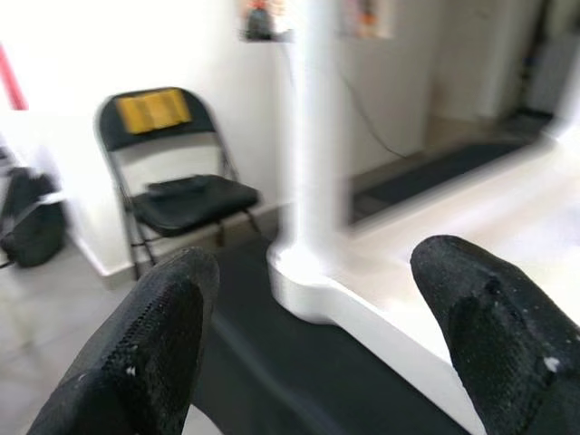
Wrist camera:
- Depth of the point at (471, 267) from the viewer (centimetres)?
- Roughly 7.9 centimetres.
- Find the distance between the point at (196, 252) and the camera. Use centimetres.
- Roughly 9.4 centimetres.
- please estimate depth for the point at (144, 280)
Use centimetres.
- Roughly 7.8 centimetres.
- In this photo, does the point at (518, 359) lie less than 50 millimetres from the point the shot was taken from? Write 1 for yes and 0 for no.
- 0
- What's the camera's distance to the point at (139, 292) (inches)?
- Roughly 2.9 inches.
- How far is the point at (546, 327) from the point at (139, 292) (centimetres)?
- Roughly 7.4 centimetres.
